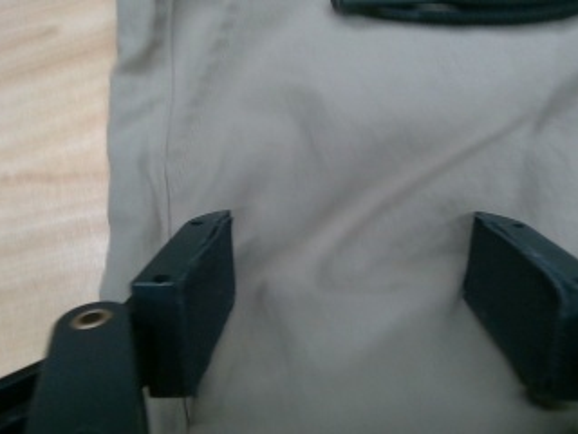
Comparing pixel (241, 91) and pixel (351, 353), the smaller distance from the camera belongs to pixel (351, 353).
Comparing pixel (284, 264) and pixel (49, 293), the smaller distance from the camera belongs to pixel (284, 264).
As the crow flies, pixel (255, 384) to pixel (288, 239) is thirty-four millimetres.
